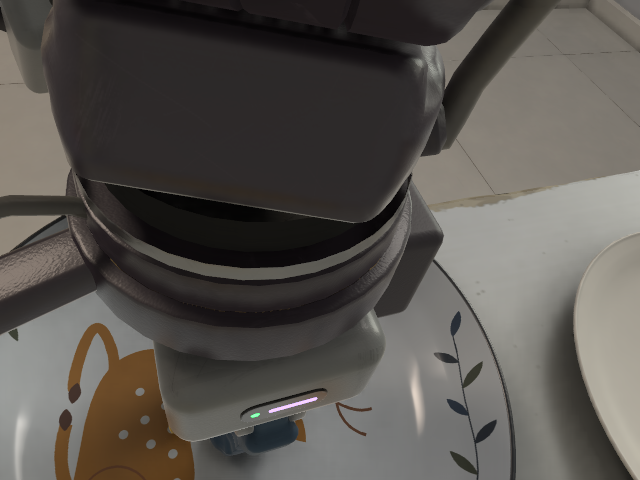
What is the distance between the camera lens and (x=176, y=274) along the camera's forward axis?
7.7 centimetres

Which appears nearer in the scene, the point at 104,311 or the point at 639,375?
the point at 104,311

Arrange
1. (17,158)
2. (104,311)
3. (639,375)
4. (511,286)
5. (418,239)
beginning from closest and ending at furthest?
(418,239)
(104,311)
(639,375)
(511,286)
(17,158)

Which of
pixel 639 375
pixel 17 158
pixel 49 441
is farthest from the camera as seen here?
pixel 17 158

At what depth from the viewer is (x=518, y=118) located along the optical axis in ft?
6.020

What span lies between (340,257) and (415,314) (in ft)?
0.483

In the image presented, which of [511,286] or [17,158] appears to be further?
[17,158]

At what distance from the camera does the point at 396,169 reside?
0.231 feet

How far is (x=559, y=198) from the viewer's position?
0.315 m

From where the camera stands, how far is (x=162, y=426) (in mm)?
187

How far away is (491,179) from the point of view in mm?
1595

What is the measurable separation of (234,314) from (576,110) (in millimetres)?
2163

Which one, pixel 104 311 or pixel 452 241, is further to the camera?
pixel 452 241

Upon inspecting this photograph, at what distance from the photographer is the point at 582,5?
2535 millimetres

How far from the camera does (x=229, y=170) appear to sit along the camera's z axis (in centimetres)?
6.9

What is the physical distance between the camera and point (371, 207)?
0.234ft

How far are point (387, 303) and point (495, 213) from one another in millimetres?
188

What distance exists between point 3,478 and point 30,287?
11.6 centimetres

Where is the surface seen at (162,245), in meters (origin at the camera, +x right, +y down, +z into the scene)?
(-0.025, 0.001, 0.079)

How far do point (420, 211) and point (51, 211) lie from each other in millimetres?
78

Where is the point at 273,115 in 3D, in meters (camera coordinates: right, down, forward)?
(-0.006, -0.016, 0.066)

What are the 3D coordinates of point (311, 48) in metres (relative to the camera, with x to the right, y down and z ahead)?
(-0.001, -0.024, 0.063)

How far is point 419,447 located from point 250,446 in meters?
0.090
